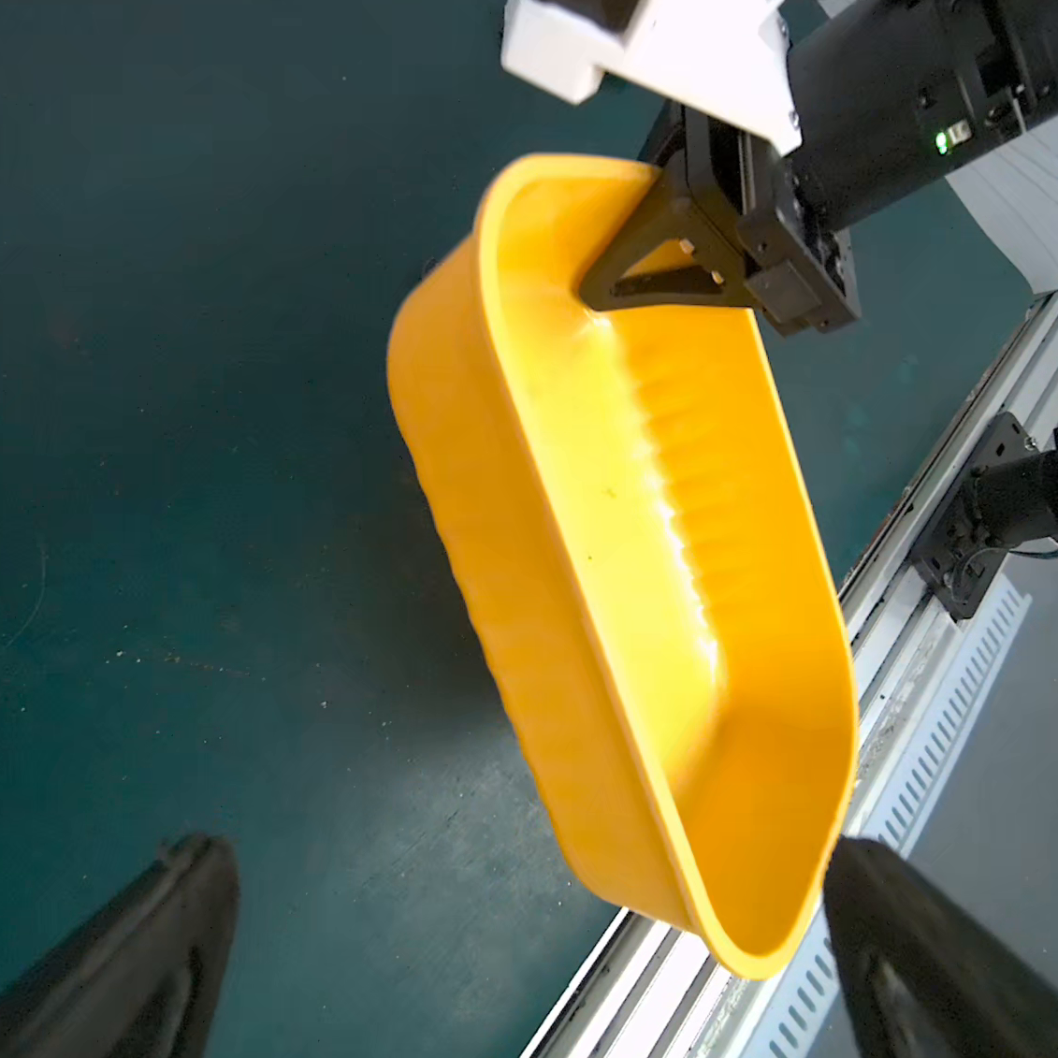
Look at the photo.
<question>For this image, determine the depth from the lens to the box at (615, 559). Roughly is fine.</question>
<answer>From where the picture was taken, the box at (615, 559) is about 28 centimeters away.</answer>
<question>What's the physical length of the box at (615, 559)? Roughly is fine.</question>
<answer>End to end, the box at (615, 559) spans about 23 centimeters.</answer>
